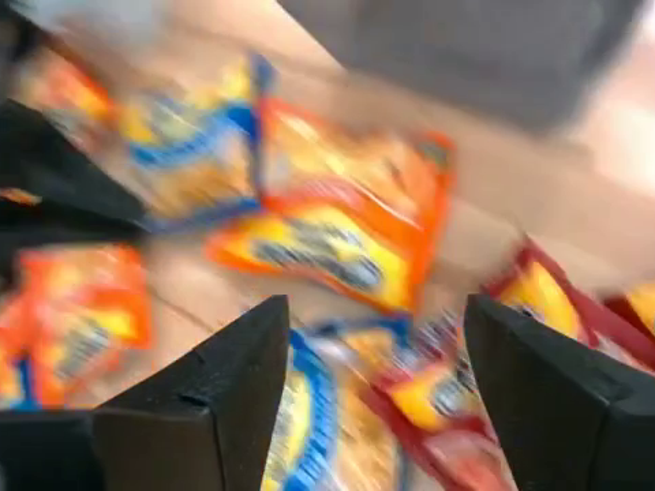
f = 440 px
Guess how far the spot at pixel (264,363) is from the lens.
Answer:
about 80 mm
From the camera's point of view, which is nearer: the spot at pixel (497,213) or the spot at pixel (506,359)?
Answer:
the spot at pixel (506,359)
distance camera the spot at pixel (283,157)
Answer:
about 307 mm
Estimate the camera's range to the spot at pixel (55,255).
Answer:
about 385 mm
